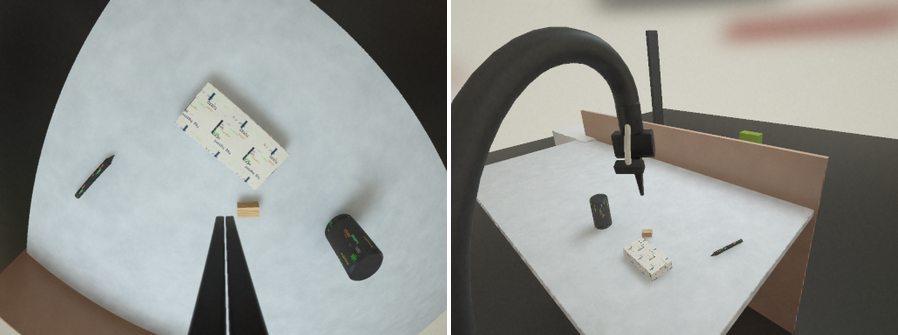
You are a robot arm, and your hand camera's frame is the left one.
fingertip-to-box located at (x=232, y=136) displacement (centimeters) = 1.3 to the right; 1.6 up; 20.8 forward
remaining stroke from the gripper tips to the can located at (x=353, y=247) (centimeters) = 14.5
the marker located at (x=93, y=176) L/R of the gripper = left
